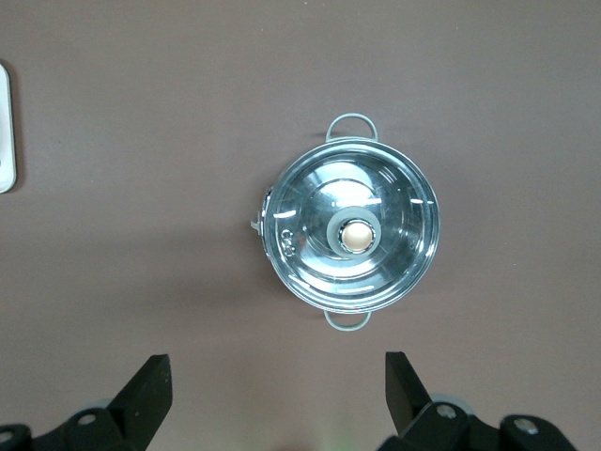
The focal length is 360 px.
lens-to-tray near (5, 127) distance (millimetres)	603
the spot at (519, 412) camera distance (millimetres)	669
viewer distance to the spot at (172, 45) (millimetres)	584
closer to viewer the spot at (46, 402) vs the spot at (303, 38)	spot at (303, 38)
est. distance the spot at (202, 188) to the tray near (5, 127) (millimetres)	343
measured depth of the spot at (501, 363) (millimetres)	658
